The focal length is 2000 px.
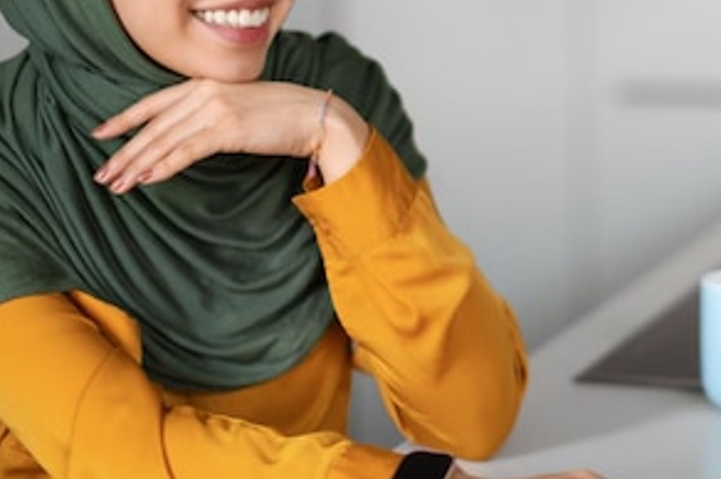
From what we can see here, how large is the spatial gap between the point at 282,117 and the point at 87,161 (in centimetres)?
18

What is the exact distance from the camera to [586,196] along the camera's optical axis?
4.23 metres

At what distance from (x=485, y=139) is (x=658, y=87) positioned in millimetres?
384

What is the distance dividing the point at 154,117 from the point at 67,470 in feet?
0.99

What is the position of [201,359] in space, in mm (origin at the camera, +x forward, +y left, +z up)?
(1686, 133, -100)

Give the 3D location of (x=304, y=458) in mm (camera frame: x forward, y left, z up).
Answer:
(1415, 39, -154)

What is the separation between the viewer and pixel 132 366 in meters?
1.53

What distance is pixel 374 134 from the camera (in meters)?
1.64

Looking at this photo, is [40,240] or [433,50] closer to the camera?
[40,240]

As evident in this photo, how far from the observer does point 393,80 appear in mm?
4258

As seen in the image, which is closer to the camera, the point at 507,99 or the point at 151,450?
the point at 151,450

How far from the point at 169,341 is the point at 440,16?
2616mm

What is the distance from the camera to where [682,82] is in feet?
13.5

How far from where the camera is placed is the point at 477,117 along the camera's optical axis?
423 cm

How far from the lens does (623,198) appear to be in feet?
13.8

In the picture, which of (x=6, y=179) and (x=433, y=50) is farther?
(x=433, y=50)

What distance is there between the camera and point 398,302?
1.65 meters

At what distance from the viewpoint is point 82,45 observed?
1.68 m

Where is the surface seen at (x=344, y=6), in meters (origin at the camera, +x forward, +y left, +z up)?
(4.26, 0.03, 0.50)

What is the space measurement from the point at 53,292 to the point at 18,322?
0.14 feet

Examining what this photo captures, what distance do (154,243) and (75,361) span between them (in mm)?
198
